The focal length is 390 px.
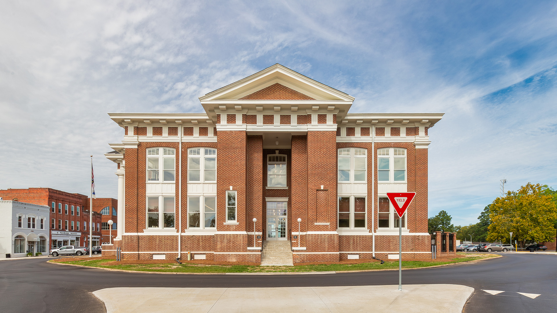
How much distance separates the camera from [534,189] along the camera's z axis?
55.9 m

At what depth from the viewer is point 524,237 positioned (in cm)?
5466

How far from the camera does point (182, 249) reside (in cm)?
2623

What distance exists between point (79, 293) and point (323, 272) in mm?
10633

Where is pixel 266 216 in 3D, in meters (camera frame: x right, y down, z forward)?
(-0.85, 4.29, 28.08)

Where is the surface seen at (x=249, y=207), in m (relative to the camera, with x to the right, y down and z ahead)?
(-1.89, 3.32, 25.61)

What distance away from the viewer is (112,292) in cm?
1254

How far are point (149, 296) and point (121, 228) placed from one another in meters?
21.2

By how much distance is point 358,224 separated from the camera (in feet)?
87.3

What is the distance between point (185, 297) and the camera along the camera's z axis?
11383 millimetres

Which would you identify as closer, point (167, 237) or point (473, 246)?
point (167, 237)

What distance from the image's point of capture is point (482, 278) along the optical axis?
16.1m

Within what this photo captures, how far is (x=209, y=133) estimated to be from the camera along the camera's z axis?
27.5 metres

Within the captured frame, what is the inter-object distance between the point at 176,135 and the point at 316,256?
12.7 m

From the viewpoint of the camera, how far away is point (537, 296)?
12.1 metres

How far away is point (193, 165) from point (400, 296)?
19.0m

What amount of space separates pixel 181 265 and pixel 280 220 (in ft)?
27.0

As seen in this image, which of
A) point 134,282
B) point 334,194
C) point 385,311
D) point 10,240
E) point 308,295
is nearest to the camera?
point 385,311

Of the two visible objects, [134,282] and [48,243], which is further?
[48,243]

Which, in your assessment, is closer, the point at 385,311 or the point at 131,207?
the point at 385,311

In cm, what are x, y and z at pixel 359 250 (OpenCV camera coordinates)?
(538, 629, 2598)

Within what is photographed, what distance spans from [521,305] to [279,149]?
65.1 feet

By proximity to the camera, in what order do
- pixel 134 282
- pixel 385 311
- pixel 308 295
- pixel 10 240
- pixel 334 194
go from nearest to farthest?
pixel 385 311
pixel 308 295
pixel 134 282
pixel 334 194
pixel 10 240
